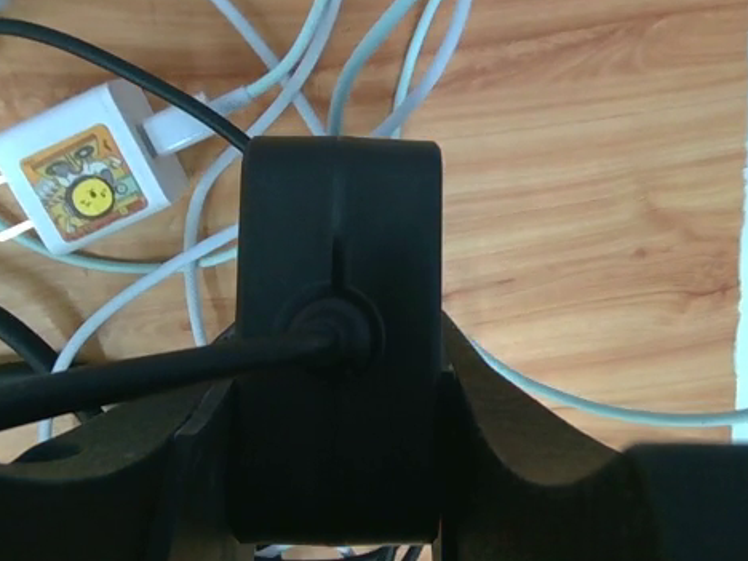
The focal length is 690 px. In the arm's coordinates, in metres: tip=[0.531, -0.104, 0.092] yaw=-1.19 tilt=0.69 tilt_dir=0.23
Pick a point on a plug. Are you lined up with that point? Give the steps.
Plug: pixel (87, 175)
Where the gripper would land if lowered straight down: (348, 324)
Error right in the picture: about -0.058 m
Error up in the picture: about 0.031 m
Picture right, in the arm's axes = (cos(yaw), sin(yaw)) = (cos(-1.19), sin(-1.19)) = (0.372, -0.928)
Picture up, in the arm's axes = (-sin(yaw), cos(yaw)) = (0.928, 0.372)
Move = error right * picture right + error up * picture up = -0.058 * (0.372, -0.928) + 0.031 * (0.928, 0.372) = (0.007, 0.065) m
New position = tip + move = (0.531, -0.104) + (0.007, 0.065) = (0.538, -0.039) m
Length of the move = sqrt(0.007^2 + 0.065^2) = 0.065 m
Lined up (within 0.02 m)? 0.065 >= 0.02, so no
